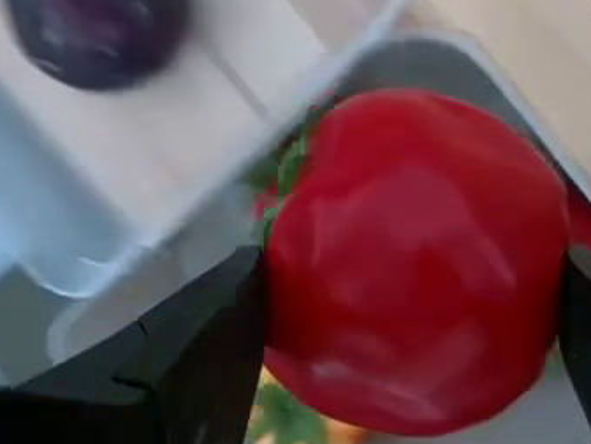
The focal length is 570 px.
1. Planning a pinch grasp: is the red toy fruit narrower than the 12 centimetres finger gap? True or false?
true
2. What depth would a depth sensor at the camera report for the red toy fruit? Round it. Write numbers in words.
nine centimetres
